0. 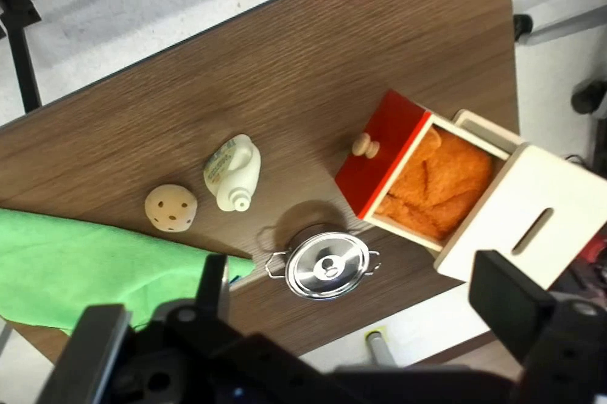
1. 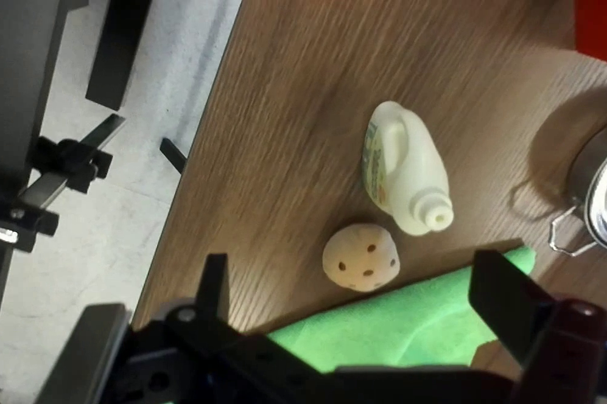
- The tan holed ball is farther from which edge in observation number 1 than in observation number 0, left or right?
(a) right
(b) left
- b
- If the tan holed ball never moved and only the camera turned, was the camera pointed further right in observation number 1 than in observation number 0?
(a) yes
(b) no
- b
